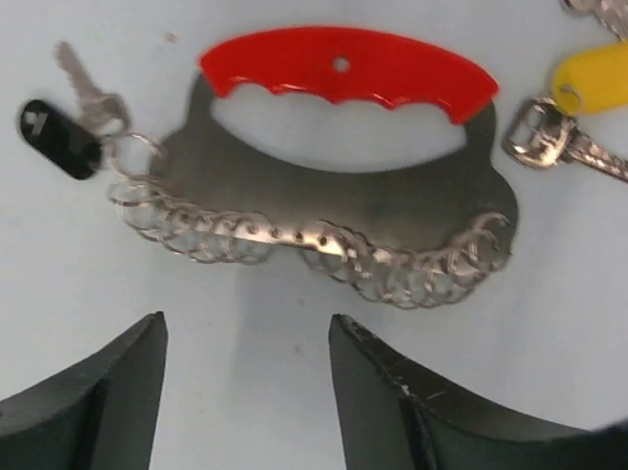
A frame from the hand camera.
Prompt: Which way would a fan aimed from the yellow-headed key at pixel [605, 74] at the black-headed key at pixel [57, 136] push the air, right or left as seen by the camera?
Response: left

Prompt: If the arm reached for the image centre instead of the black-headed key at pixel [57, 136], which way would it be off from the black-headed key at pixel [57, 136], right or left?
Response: right

